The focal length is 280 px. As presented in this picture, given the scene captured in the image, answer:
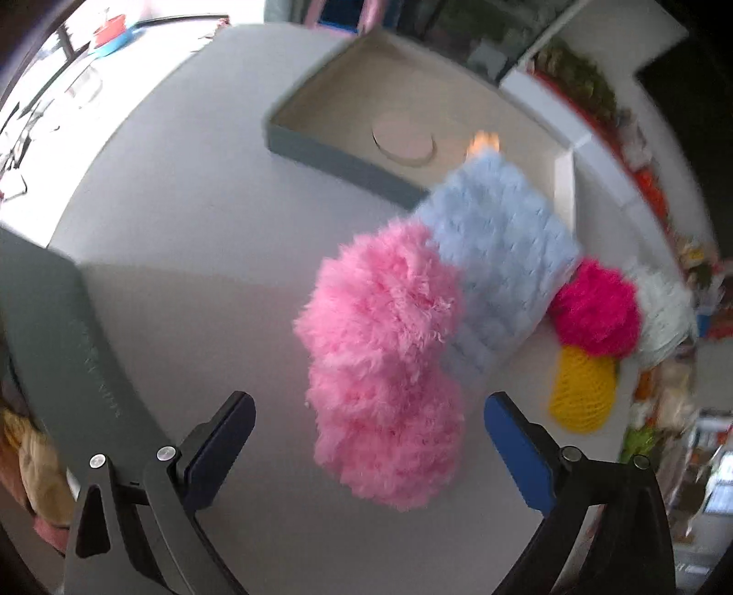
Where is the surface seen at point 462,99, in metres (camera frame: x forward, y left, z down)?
(0.230, -0.100, -0.232)

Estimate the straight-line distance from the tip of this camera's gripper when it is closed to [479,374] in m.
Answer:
0.095

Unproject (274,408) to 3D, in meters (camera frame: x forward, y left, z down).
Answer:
(0.161, 0.059, 0.059)

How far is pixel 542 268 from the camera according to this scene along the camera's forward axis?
172 millimetres

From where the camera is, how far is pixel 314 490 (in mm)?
159

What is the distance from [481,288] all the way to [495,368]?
0.062 m

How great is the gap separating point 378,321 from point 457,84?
28.5 centimetres

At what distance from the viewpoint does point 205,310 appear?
0.515 ft

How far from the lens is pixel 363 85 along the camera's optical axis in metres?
0.199

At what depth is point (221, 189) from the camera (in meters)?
0.167

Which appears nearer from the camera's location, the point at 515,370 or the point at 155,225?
the point at 155,225

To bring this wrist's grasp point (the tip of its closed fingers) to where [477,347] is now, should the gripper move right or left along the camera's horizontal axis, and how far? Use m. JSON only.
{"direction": "right", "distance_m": 0.072}

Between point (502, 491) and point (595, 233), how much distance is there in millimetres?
330

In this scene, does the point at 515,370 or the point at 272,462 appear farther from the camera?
the point at 515,370

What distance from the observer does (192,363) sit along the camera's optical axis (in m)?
0.151

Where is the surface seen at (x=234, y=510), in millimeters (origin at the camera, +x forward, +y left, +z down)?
(142, 92, 135)

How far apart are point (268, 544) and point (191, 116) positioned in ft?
1.147

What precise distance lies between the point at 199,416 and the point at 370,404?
0.113 m

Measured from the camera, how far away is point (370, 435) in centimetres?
13.0

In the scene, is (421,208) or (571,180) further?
(571,180)

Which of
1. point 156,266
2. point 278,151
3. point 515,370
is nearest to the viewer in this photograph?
point 156,266

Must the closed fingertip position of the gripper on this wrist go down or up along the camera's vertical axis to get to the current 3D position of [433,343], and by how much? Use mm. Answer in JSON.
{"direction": "up", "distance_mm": 21}

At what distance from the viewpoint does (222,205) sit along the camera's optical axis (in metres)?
0.167

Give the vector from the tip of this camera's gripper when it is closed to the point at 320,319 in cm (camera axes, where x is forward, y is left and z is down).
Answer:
(0.2, 2.3, -3.2)

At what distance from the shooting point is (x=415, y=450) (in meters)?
0.130

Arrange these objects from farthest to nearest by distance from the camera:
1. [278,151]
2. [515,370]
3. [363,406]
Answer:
[515,370], [278,151], [363,406]

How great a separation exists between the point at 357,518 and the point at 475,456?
10.3 centimetres
